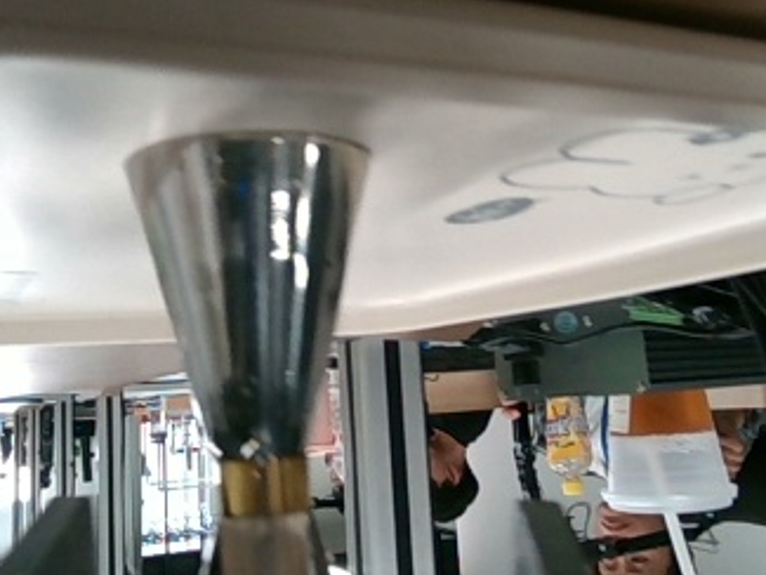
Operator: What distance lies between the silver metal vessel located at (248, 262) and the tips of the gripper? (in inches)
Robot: 2.5
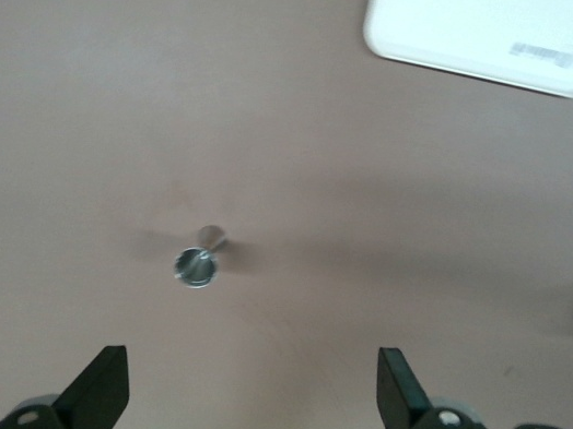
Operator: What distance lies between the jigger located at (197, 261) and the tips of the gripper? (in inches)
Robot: 13.2
